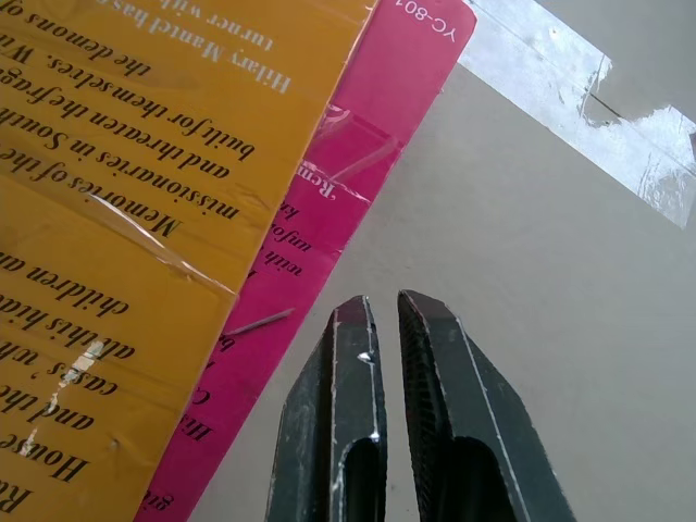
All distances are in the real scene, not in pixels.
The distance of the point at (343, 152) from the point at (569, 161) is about 10cm.
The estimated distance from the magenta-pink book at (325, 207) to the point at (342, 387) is 6cm.
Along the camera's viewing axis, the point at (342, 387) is 7cm out.
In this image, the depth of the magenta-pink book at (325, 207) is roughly 11cm.
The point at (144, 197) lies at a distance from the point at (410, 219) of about 8cm.
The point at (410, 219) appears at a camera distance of 14cm.
